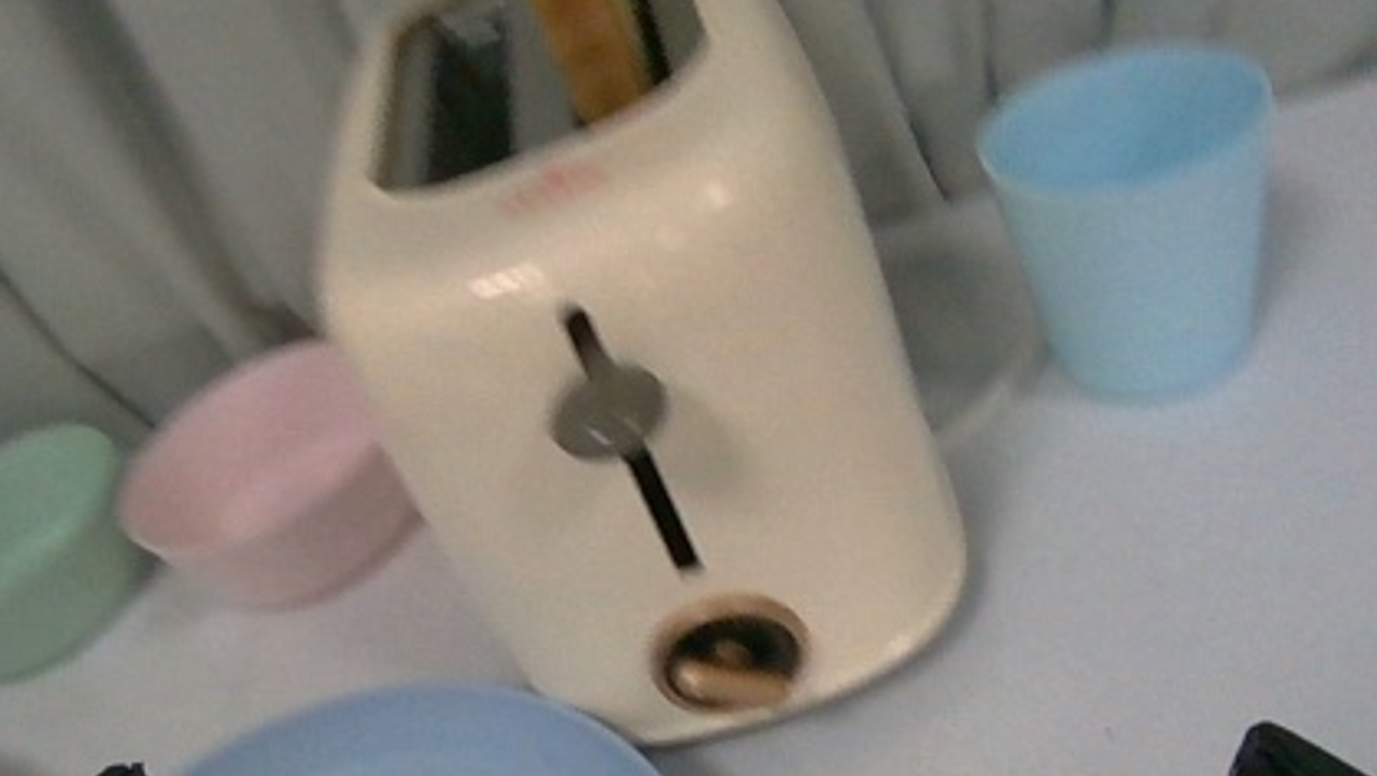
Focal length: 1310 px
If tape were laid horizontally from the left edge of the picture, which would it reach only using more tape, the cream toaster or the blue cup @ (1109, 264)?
The blue cup

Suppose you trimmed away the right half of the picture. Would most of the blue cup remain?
No

